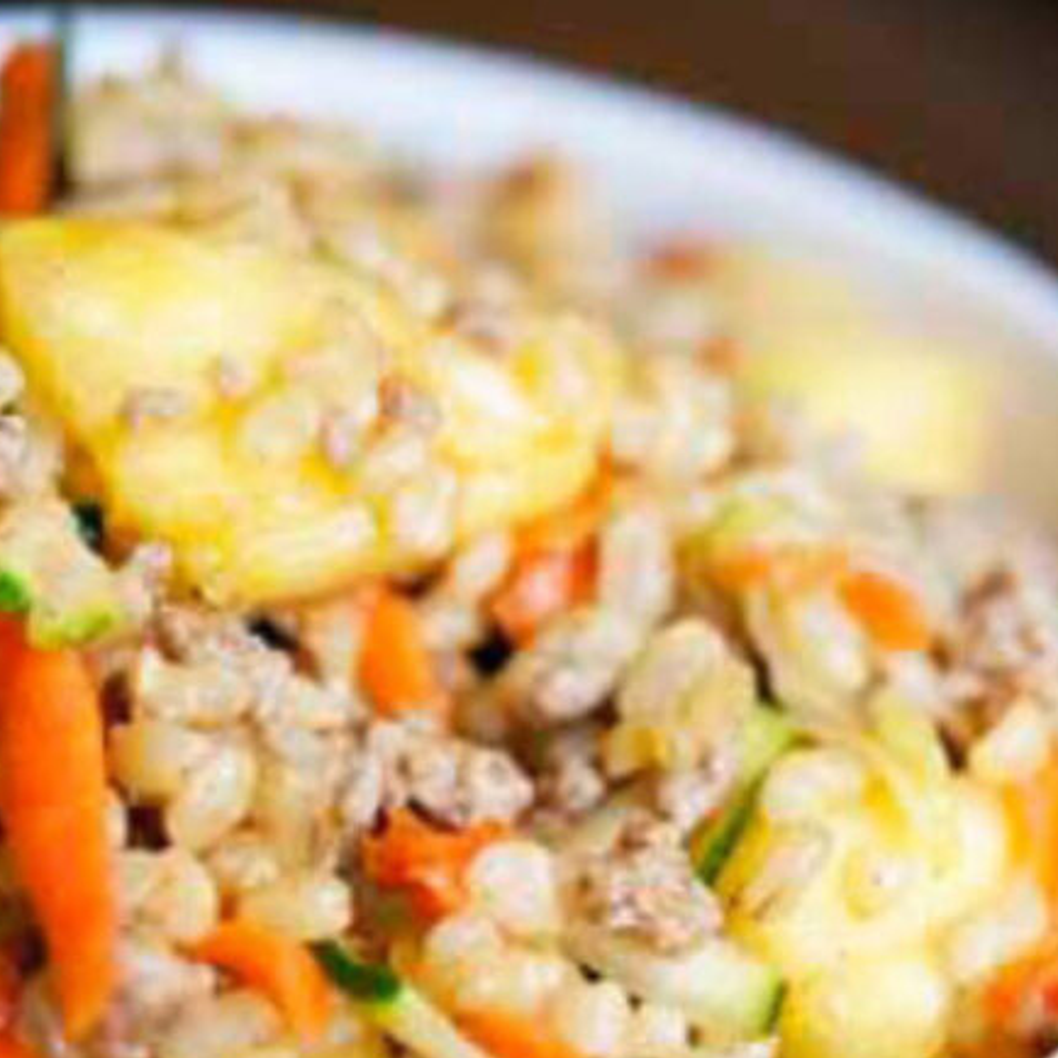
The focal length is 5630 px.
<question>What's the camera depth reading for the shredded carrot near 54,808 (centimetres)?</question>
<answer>24.8 cm</answer>
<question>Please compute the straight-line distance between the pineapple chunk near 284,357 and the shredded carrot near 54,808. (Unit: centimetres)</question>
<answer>2.9 cm</answer>
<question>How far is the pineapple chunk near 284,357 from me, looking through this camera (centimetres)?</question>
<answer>26.6 cm</answer>
